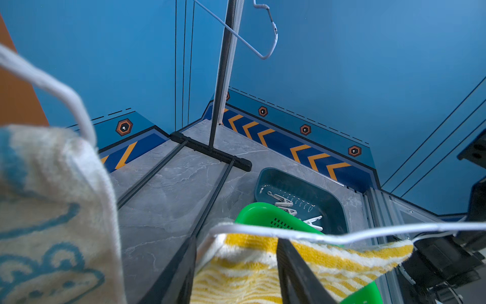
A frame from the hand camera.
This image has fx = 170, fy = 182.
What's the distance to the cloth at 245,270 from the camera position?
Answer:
10 centimetres.
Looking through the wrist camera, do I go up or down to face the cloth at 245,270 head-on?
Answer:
Down.
